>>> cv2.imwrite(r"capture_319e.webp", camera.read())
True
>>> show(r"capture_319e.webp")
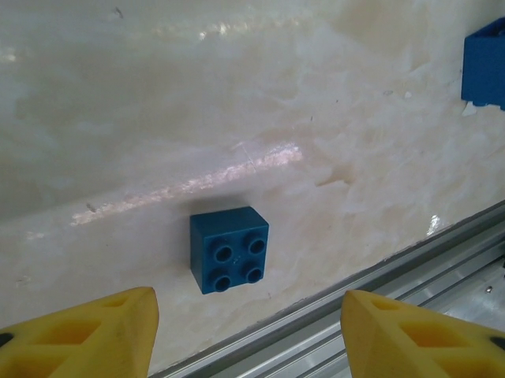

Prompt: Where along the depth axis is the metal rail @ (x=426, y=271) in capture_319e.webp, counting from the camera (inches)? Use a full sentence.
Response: The camera depth at the metal rail @ (x=426, y=271) in capture_319e.webp is 10.5 inches.

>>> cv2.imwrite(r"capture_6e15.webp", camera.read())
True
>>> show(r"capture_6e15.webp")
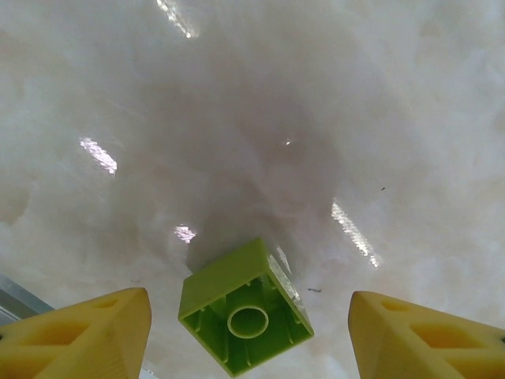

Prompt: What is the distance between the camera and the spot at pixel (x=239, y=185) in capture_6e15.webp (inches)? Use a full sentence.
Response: The camera sees the spot at pixel (x=239, y=185) in capture_6e15.webp at a depth of 4.1 inches.

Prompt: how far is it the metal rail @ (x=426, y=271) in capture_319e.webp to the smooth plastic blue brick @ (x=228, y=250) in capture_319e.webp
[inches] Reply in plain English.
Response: Straight-line distance, the metal rail @ (x=426, y=271) in capture_319e.webp to the smooth plastic blue brick @ (x=228, y=250) in capture_319e.webp: 8.4 inches.

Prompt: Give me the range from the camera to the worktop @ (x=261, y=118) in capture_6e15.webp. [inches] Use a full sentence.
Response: The camera is separated from the worktop @ (x=261, y=118) in capture_6e15.webp by 3.8 inches.

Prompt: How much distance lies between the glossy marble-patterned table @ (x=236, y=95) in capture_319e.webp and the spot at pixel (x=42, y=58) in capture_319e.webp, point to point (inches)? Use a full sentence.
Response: Measured point to point, the glossy marble-patterned table @ (x=236, y=95) in capture_319e.webp and the spot at pixel (x=42, y=58) in capture_319e.webp are 2.7 inches apart.

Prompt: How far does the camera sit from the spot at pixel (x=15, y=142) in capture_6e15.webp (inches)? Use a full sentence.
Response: The camera's distance to the spot at pixel (x=15, y=142) in capture_6e15.webp comes out to 3.7 inches.

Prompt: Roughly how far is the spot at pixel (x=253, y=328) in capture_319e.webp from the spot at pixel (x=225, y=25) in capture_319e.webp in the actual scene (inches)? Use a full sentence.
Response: Going straight from the spot at pixel (x=253, y=328) in capture_319e.webp to the spot at pixel (x=225, y=25) in capture_319e.webp covers 6.7 inches.

